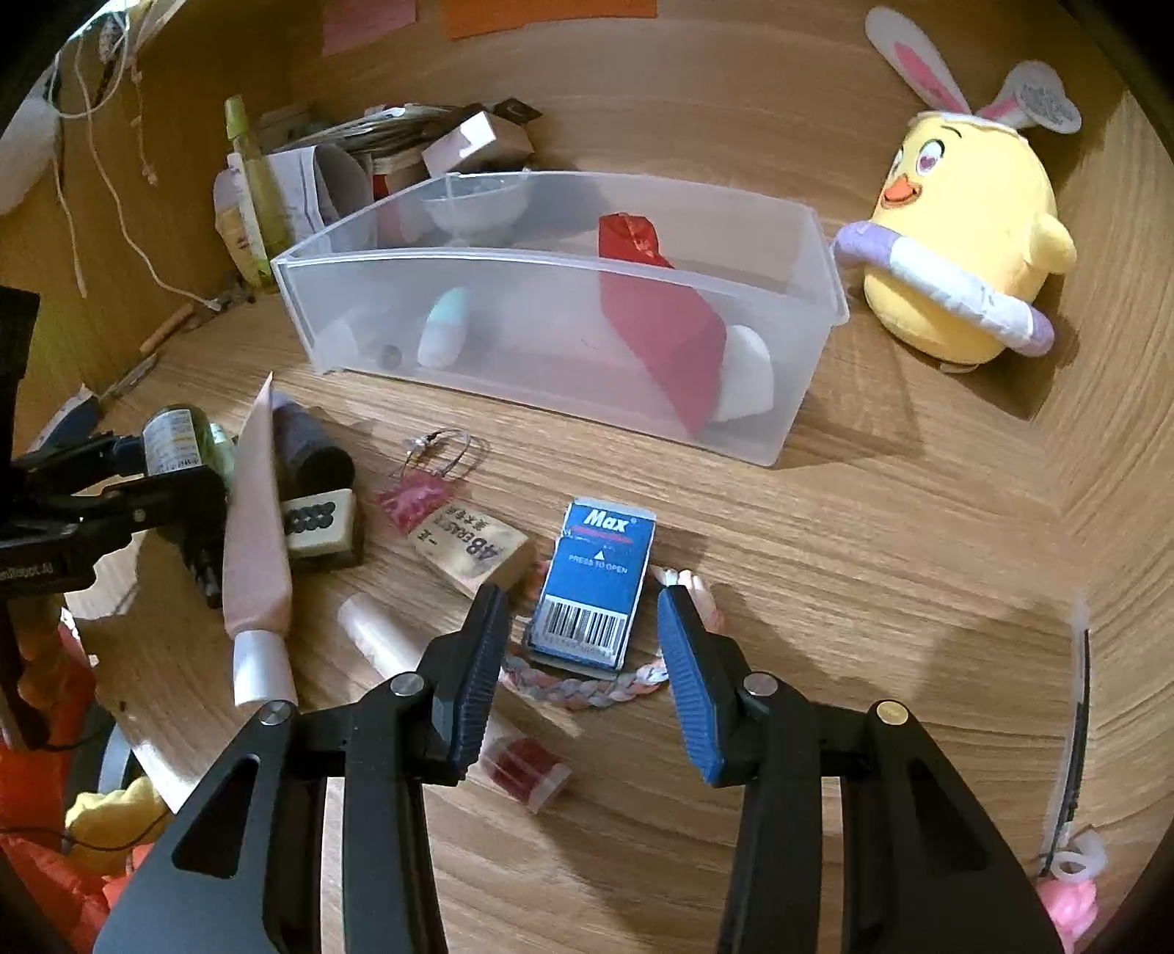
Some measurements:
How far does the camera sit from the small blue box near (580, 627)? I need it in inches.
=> Around 4.7 in.
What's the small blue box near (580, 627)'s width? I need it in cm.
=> Around 2.6 cm.
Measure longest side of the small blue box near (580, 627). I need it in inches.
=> Around 2.0 in.
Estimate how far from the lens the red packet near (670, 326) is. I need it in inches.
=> Around 5.6 in.
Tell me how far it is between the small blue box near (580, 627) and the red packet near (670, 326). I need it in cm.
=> Around 9.9 cm.
